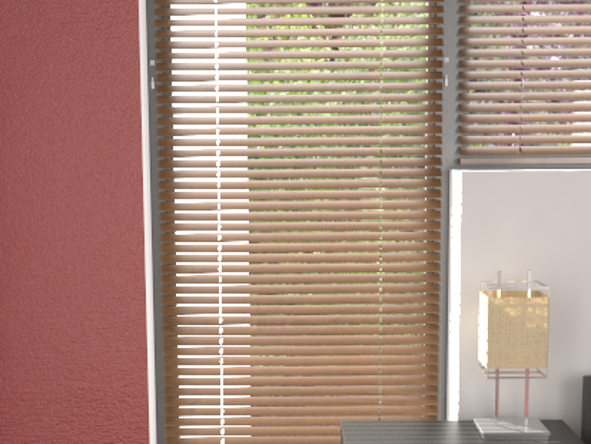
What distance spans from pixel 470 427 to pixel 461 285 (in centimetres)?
45

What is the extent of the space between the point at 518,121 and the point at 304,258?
2.74ft

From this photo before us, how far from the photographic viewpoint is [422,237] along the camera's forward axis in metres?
4.26

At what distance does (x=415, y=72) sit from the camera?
4.25 meters

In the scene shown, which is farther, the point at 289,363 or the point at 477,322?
the point at 289,363

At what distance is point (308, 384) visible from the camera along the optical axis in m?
4.28

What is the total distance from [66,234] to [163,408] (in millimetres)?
708

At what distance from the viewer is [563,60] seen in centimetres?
424

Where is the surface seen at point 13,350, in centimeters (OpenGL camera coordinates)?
(-92, -42, -410)

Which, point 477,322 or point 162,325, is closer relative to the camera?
point 477,322

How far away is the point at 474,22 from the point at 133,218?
1.27 meters

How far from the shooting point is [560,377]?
4.01m

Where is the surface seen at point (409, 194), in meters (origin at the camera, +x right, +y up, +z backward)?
(0.38, 0.09, -4.26)

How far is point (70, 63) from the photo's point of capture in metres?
4.05

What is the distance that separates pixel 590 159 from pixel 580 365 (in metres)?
0.70

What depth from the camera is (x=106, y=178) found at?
407 centimetres

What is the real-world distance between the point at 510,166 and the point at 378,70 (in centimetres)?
54

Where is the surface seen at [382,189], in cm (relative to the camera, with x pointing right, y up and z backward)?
(29, 11, -432)

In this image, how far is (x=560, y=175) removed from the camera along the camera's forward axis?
13.0ft

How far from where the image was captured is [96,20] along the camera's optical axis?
13.3 feet

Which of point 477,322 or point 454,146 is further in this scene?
point 454,146
